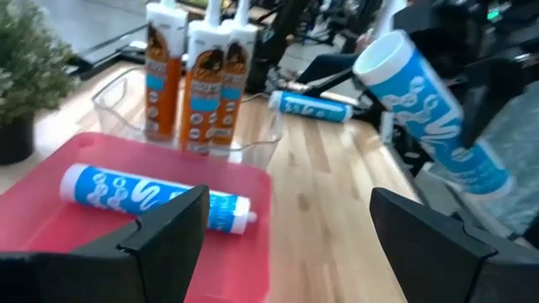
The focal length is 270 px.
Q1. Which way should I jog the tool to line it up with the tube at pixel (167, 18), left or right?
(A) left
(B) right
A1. (A)

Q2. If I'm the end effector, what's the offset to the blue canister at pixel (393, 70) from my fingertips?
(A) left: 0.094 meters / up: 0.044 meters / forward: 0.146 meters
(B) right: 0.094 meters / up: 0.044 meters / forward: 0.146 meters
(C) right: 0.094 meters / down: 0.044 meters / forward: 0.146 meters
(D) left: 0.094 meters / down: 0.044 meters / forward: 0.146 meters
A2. (B)

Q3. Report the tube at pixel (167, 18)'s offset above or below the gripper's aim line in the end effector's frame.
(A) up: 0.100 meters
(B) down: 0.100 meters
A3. (A)

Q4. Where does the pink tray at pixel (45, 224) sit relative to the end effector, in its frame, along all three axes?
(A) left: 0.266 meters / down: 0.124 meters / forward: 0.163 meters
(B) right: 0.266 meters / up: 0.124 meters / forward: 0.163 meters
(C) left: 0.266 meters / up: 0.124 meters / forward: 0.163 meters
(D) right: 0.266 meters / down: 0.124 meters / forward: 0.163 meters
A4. (A)

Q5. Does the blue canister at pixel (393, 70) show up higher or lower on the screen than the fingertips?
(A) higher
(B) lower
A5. (A)

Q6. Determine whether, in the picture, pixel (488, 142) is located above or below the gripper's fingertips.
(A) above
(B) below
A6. (A)

